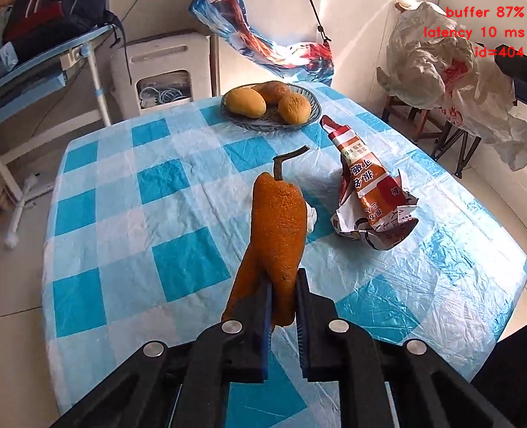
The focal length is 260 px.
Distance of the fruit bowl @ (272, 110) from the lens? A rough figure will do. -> 36 centimeters
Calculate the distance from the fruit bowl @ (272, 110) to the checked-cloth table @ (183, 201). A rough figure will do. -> 20 centimeters
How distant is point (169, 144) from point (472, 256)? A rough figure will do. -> 37 centimeters
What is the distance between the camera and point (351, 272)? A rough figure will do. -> 19 centimeters
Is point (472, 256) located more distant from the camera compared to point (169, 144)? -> nope
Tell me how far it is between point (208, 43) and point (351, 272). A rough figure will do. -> 87 centimeters
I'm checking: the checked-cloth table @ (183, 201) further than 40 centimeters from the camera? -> nope
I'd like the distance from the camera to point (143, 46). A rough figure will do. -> 64 centimeters
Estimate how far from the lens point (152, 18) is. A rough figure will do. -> 72 centimeters
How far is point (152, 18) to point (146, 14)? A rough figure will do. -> 4 centimeters
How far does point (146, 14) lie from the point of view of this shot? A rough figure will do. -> 70 centimeters
